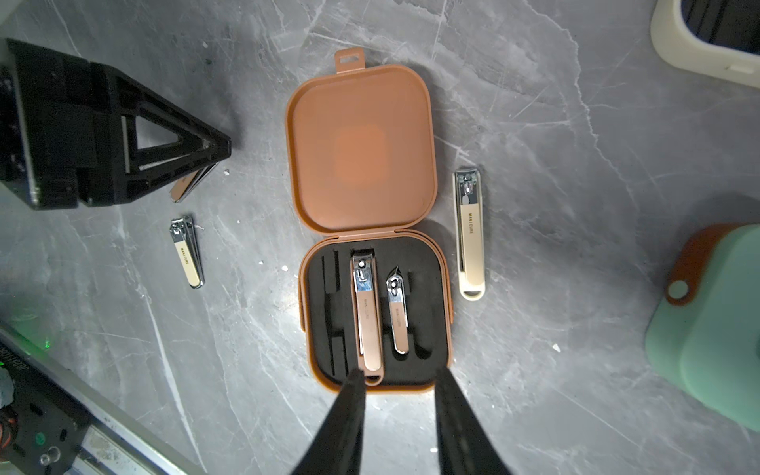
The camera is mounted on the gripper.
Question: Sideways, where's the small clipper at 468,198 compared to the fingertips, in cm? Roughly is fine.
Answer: right: 6

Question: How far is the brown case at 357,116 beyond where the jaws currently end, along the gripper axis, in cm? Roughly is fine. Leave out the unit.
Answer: 14

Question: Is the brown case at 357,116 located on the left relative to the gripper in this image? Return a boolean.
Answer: True

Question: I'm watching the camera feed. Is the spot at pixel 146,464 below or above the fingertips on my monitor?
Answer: Below

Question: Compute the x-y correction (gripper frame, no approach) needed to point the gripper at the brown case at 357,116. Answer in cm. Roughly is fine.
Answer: left: 2, up: 7

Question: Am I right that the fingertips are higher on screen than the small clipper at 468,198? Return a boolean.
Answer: False

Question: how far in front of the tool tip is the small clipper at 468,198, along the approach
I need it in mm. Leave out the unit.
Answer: 116

